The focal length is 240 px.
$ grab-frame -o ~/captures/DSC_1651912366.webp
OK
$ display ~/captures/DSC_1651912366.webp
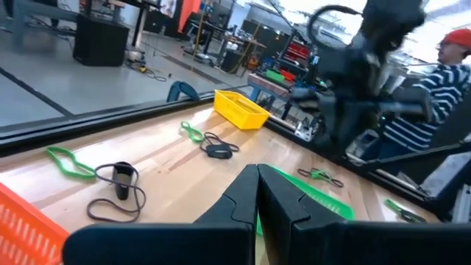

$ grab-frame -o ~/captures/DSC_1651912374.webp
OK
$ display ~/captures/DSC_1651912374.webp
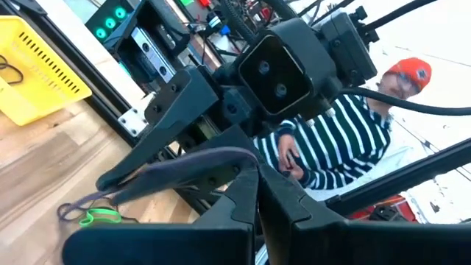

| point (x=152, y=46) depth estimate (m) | 0.17 |
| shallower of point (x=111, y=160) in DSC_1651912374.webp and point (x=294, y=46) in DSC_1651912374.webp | point (x=294, y=46) in DSC_1651912374.webp |
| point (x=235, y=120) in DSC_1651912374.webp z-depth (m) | 0.16 |
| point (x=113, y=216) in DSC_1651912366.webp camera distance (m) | 0.27 |
